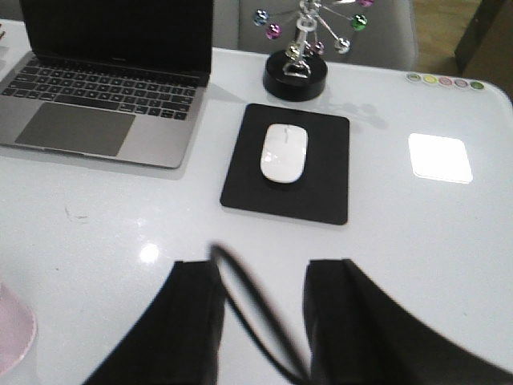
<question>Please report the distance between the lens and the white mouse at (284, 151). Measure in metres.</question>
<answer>0.534 m</answer>
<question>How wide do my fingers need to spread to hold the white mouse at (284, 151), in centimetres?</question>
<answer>5.9 cm</answer>
